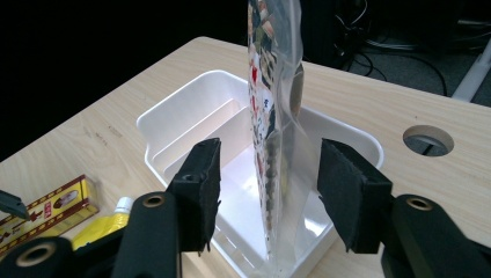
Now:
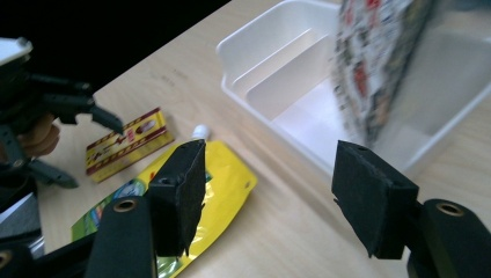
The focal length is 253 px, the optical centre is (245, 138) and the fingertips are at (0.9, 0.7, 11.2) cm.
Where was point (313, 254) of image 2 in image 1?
out of view
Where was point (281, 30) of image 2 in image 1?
[207, 98]
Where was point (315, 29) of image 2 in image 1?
[237, 99]
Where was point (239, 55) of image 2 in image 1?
[162, 126]
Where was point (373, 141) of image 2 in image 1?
[273, 231]
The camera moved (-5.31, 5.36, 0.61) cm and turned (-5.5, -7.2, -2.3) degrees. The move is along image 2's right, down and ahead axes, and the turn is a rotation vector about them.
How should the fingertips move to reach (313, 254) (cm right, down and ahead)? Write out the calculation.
In image 1: out of view, so can't triangulate
Estimated depth ≈ 21.2 cm
Right of the camera = (x - centre x) · depth / focal length = (313 - 245) · 21.2 / 253 = 5.7 cm
Down from the camera = (y - centre y) · depth / focal length = (254 - 138) · 21.2 / 253 = 9.7 cm
Offset = (right, down, depth) - fingertips = (5.7, 9.7, 21.2) - (0.9, 0.7, 11.2) = (4.8, 9.0, 10.0) cm
Between the fingers? no
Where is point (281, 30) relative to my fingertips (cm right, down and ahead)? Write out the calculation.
In image 1: (207, 98)
Lens distortion: small
Without the rotation = (207, 98) rotated by (5.5, 7.2, 2.3) degrees = (241, 72)
Shift in y = 72 - 30 = 42 px
Pixels from centre = 72 - 138 = -66 px
Depth = (focal length · move down - pixels from centre · move ahead) / shift = (253 · 5.36 - (-66) · 0.61) / 42 = (1356.08 - (-40.26)) / 42 = 1396.34 / 42 = 33.2 cm
Right of the camera ≈ 4.9 cm
Down from the camera ≈ -14.4 cm
Offset = (right, down, depth) - fingertips = (4.9, -14.4, 33.2) - (0.9, 0.7, 11.2) = (4.0, -15.1, 22.0) cm
Between the fingers? no
